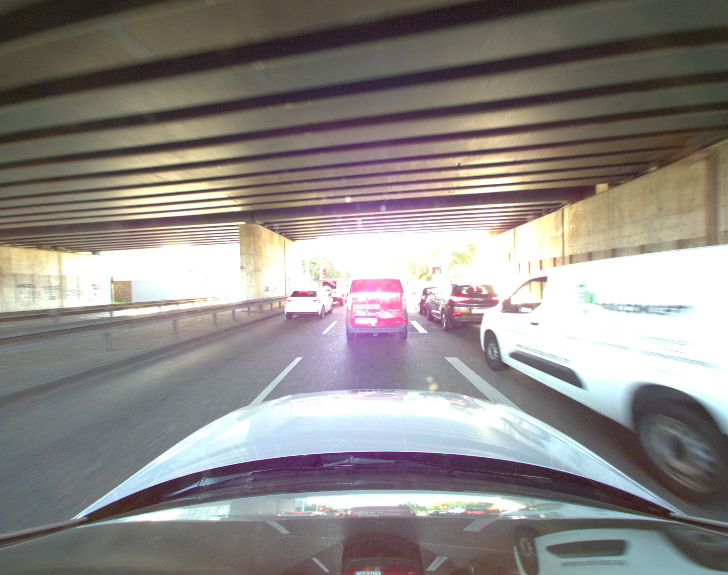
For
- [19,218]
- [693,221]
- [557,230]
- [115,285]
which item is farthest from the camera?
[115,285]

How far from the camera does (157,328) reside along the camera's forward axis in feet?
29.7

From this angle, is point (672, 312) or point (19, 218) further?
point (19, 218)

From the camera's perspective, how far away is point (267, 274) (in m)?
16.0

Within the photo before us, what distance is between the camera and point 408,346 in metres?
6.94

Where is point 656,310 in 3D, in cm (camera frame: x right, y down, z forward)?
(232, 20, 220)

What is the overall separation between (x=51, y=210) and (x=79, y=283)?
16.4 metres

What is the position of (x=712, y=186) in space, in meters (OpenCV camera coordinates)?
(8.54, -2.44, 6.78)

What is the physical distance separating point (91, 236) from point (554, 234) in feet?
92.9

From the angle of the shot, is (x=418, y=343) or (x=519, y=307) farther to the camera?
(x=418, y=343)

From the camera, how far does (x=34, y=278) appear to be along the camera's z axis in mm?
20693

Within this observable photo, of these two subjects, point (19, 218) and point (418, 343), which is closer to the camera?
point (418, 343)

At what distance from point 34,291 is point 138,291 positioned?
979 cm

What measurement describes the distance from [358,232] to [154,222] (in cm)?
1273

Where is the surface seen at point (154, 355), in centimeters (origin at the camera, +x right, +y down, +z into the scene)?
(-469, 149, 594)

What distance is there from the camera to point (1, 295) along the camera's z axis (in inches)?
744

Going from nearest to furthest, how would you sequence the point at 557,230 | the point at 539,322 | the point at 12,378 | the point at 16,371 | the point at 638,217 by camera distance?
the point at 539,322 → the point at 12,378 → the point at 16,371 → the point at 638,217 → the point at 557,230

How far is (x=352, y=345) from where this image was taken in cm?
718

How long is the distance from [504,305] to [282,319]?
10.2 m

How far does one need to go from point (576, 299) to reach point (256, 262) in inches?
575

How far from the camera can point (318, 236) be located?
21097mm

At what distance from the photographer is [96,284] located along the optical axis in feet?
83.0

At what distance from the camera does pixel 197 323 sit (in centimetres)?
1032
